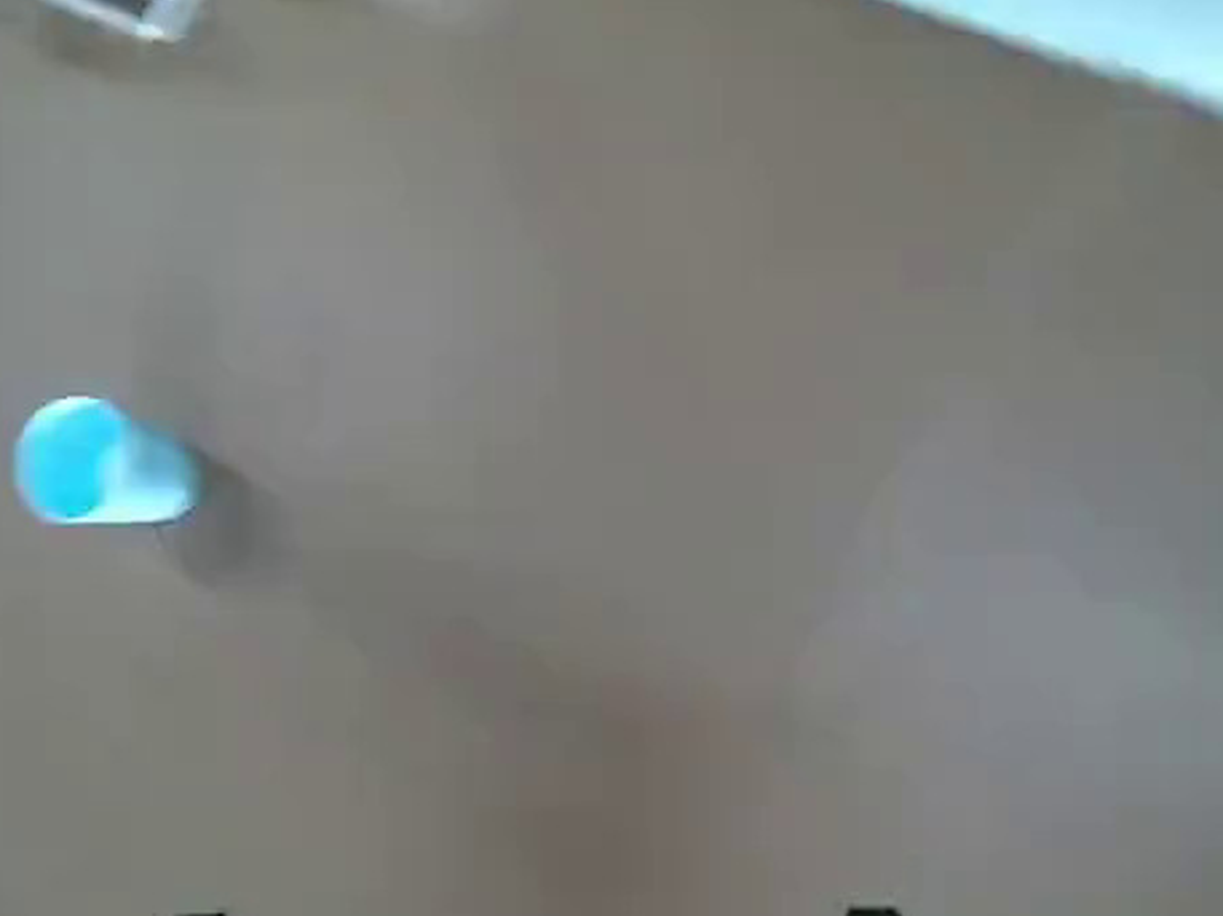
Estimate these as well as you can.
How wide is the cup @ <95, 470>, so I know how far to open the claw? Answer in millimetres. 74
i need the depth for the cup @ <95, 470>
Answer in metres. 0.642
